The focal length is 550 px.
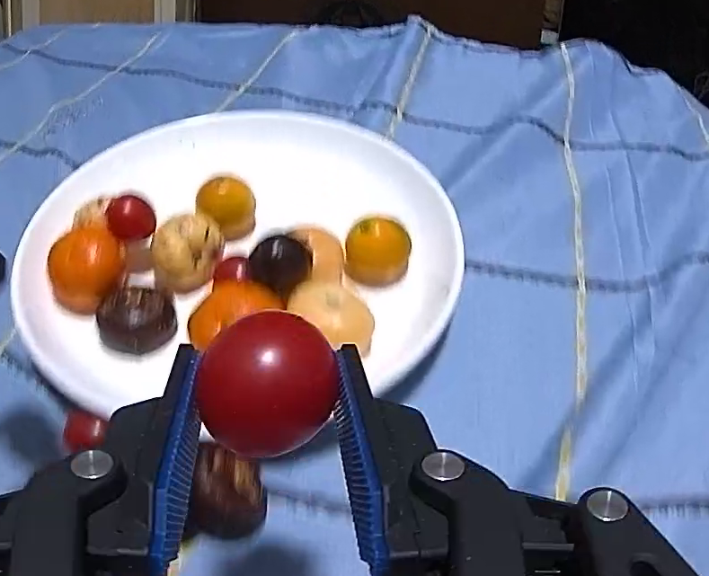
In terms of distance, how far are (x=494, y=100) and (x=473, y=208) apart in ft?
0.522

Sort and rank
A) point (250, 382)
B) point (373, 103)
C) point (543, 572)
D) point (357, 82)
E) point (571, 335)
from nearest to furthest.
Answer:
point (543, 572) → point (250, 382) → point (571, 335) → point (373, 103) → point (357, 82)

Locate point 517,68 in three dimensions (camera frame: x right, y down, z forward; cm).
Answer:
(17.1, -21.5, 51.3)

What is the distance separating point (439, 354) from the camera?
29.4cm

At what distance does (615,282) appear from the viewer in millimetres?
330

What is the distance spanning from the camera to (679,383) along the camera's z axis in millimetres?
269

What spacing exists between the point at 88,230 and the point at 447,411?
213 millimetres

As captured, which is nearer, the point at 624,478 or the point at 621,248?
the point at 624,478

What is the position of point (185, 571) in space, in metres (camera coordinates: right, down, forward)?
(-0.067, 0.124, 0.209)

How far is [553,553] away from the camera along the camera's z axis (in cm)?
6.8

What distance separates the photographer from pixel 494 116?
0.456 metres

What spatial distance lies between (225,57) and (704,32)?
1067 mm

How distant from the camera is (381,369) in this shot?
25.7 centimetres

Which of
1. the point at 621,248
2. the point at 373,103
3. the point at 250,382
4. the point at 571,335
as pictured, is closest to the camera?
the point at 250,382

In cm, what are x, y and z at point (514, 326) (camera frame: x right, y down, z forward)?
(9.2, 2.3, 30.7)

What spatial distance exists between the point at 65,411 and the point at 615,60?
582 mm

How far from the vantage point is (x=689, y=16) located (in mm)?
943

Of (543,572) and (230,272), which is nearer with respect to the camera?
(543,572)

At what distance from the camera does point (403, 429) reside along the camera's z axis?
92mm

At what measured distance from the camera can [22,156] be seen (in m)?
0.402

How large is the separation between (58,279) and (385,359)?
0.178m

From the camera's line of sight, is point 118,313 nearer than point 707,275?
Yes

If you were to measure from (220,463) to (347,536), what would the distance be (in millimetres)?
65
